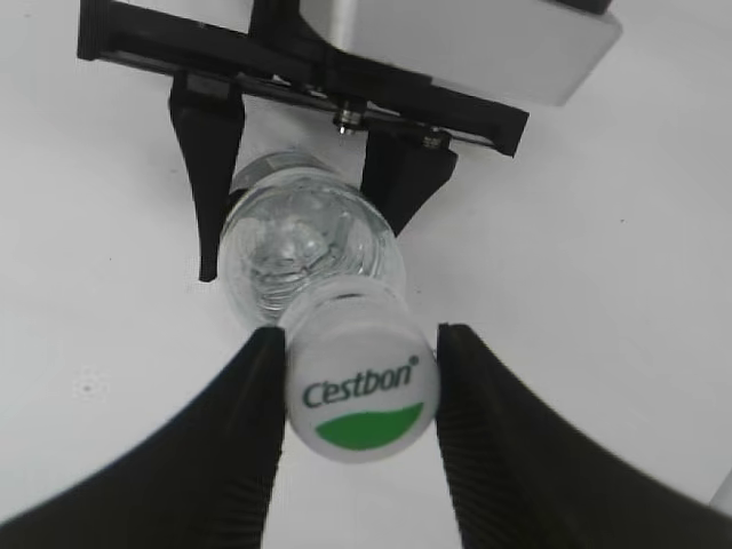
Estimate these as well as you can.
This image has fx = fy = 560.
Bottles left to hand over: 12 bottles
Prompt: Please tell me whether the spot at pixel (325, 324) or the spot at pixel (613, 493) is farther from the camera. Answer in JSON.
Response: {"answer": "spot at pixel (325, 324)"}

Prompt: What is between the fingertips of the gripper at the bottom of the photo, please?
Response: A bottle's white cap.

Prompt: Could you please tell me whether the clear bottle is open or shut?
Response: It's shut.

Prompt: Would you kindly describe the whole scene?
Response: A clear bottle with a white and green Cestbon cap is seen cap-first against a plain, pale surface. Two blurred dark gripper fingers reach in from the bottom, on either side of the cap. At the top, a black bar with two dark fingers sits around the far part of the bottle, with a pale boxy part above it.

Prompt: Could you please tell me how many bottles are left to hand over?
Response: 12 bottles

